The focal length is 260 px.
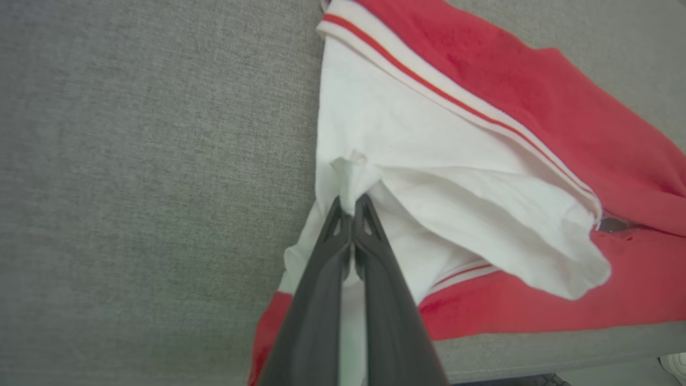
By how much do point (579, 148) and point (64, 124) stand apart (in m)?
0.27

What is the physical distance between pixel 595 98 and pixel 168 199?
10.14 inches

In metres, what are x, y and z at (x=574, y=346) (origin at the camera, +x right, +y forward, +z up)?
(0.162, 0.172, -0.114)

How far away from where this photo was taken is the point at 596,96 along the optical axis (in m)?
0.17

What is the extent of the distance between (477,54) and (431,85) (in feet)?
0.12

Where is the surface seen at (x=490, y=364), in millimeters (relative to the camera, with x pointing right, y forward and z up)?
(87, 149, -108)

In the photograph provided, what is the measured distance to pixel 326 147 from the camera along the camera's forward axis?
0.12m

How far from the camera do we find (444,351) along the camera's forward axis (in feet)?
0.46

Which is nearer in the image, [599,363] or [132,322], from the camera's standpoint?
[132,322]

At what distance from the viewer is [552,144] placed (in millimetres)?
157

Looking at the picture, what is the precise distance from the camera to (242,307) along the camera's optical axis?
0.11 m

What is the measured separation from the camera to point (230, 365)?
4.29 inches

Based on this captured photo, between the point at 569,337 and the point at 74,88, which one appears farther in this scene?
the point at 569,337

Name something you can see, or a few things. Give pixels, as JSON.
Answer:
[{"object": "white sleeve", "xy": [429, 177]}]

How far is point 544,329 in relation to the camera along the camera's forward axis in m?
0.16

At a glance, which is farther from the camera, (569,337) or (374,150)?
(569,337)

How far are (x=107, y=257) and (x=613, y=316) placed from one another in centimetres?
30.6

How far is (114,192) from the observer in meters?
0.10
